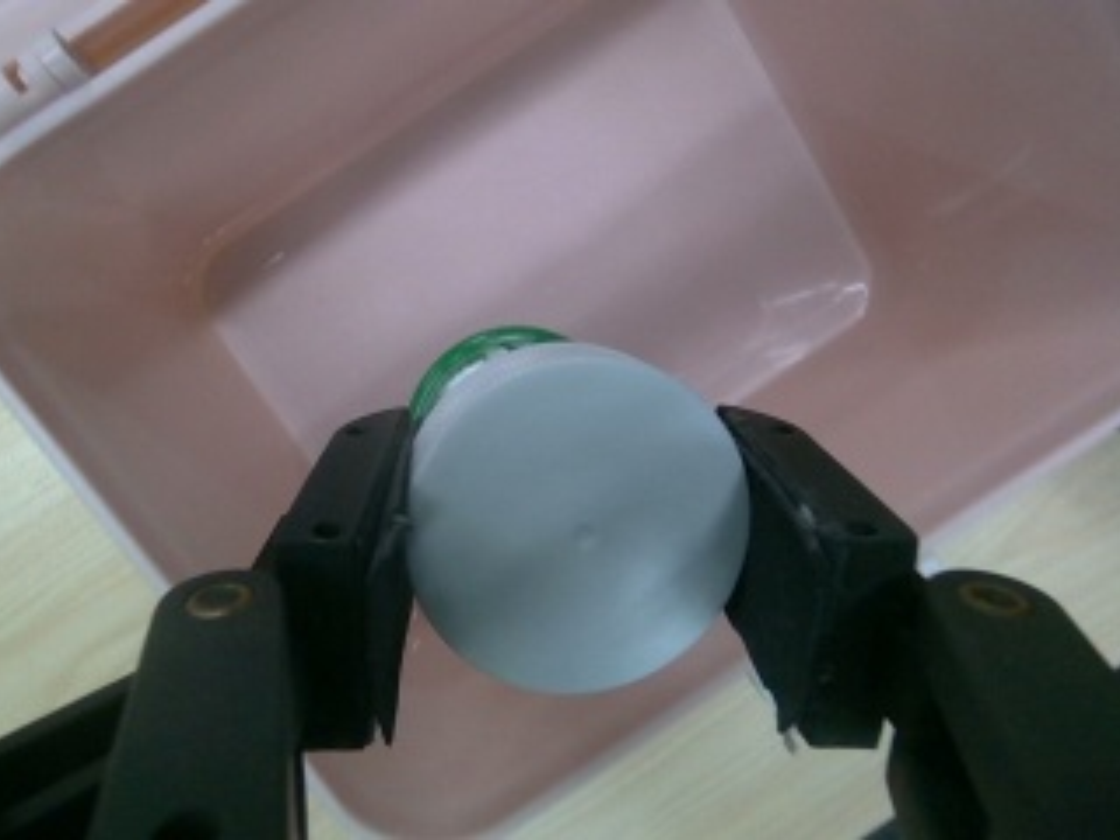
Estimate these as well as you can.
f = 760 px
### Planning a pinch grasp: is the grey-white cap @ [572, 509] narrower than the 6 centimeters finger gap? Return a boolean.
True

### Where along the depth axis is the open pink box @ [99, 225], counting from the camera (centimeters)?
17.6 centimeters.

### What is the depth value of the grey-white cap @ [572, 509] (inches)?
3.5 inches.

